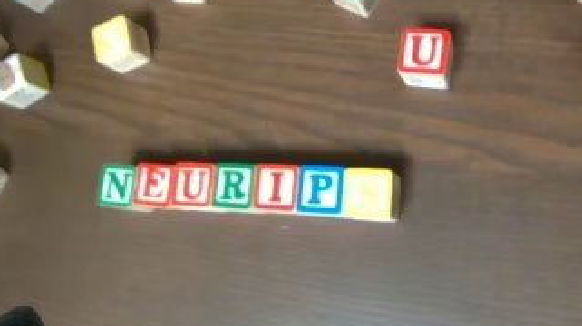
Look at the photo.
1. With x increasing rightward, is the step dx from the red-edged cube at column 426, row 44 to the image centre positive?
No
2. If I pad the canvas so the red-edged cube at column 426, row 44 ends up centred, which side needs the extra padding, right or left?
Right
